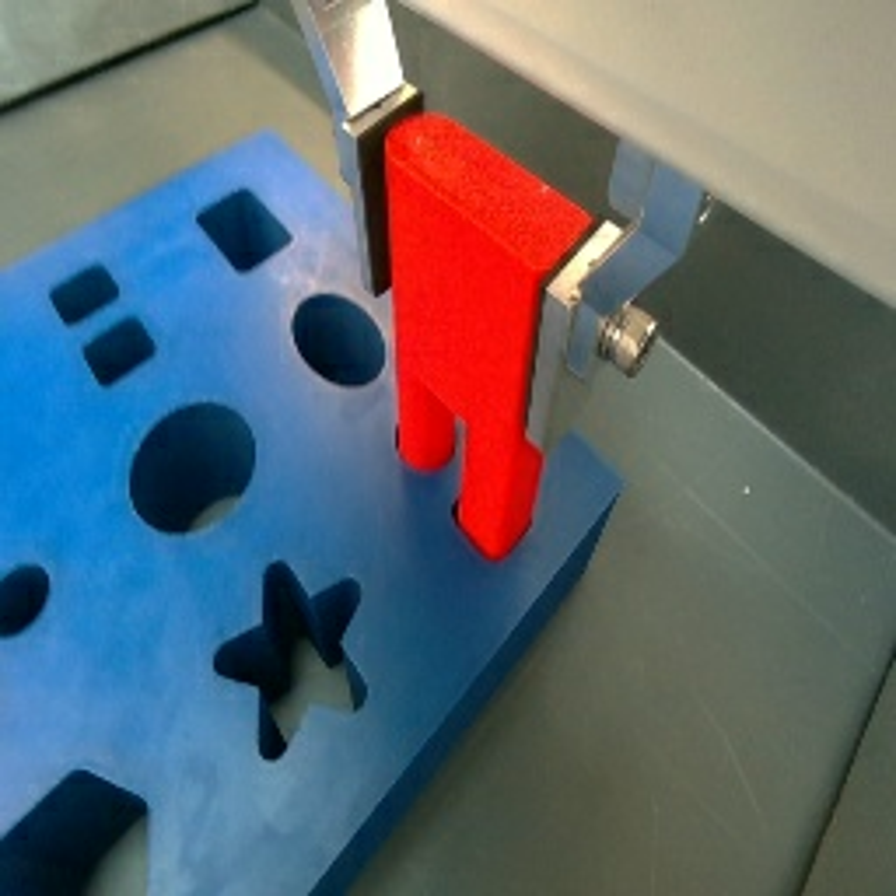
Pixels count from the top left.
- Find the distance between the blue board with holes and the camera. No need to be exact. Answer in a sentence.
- The range from the camera to the blue board with holes is 0.17m.
